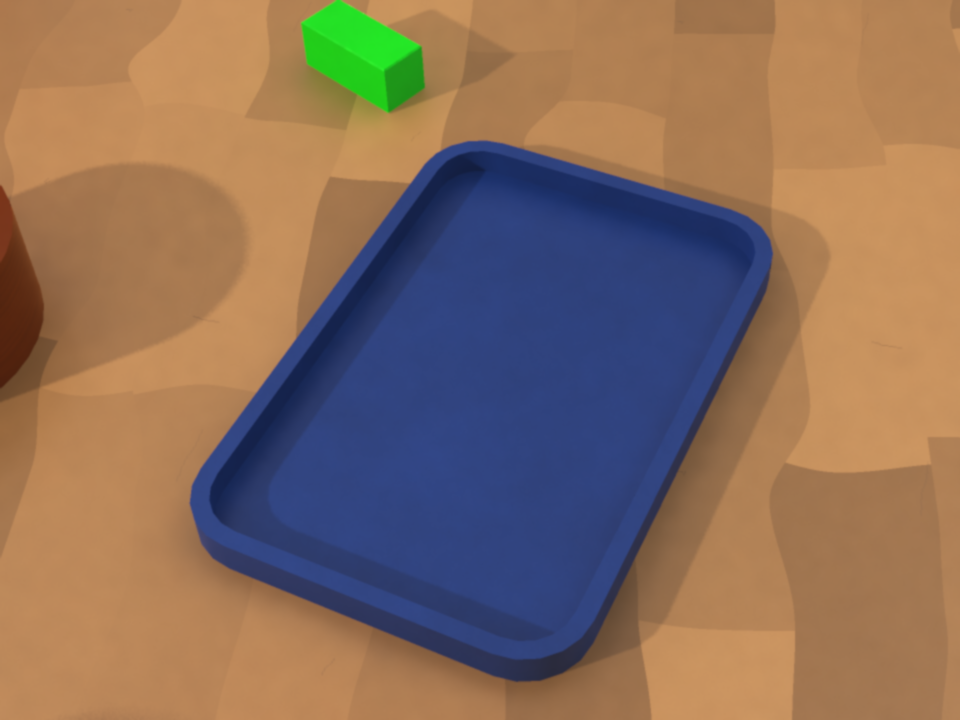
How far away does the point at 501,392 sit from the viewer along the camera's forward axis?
58.4cm

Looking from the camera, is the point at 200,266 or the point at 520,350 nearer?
the point at 520,350

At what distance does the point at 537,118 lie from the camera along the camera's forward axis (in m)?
0.692

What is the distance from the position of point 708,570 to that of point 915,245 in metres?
0.183

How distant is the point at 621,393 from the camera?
1.909ft

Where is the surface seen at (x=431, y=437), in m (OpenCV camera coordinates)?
(-0.018, 0.028, 0.571)

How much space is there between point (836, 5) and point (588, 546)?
1.095 feet

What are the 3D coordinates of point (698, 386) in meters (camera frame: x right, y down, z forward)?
(0.080, 0.010, 0.568)

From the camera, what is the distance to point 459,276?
625mm

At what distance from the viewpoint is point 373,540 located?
0.542m

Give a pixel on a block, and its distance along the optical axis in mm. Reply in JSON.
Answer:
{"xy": [363, 55], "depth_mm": 686}

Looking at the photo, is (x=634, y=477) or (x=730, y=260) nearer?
(x=634, y=477)

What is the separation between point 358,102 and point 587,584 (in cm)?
27.6

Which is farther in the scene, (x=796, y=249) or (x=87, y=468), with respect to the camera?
(x=796, y=249)

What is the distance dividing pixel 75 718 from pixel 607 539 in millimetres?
186

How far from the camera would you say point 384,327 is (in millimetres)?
608

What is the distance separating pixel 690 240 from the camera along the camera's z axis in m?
0.634

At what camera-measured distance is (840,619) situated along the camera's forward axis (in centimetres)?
51.8
